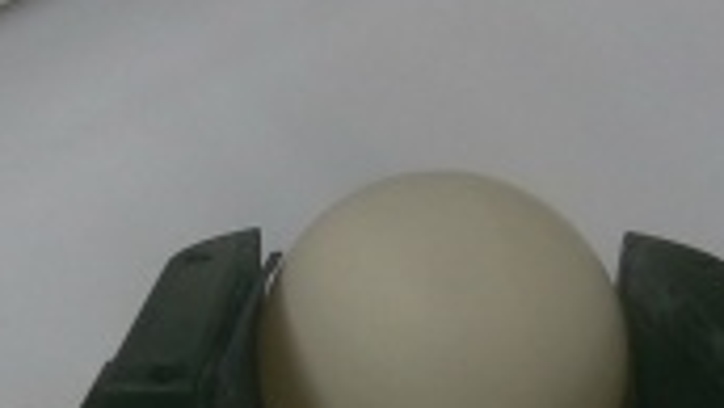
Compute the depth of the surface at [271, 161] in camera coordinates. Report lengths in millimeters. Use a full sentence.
The surface at [271, 161] is at a depth of 266 mm.
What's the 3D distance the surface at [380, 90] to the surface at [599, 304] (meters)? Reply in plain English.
Straight-line distance, the surface at [380, 90] to the surface at [599, 304]: 0.19 m.
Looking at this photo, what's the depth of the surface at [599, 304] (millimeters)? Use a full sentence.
The camera sees the surface at [599, 304] at a depth of 94 mm.
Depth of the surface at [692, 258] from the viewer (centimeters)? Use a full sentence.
The camera is separated from the surface at [692, 258] by 10 cm.
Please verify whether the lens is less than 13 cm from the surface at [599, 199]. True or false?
False
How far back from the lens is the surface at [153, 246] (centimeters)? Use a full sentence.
The distance from the camera to the surface at [153, 246] is 25 cm.
